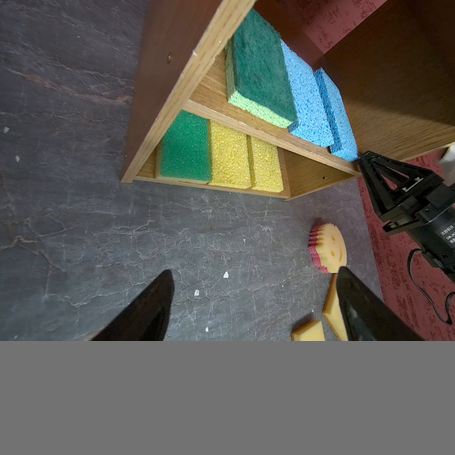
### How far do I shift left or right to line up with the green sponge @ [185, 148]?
Left by 9.4 cm.

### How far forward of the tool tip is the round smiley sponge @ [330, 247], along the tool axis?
25.0 cm.

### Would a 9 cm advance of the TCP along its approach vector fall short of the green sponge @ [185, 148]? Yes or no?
Yes.

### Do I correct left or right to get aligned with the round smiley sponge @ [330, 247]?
Right.

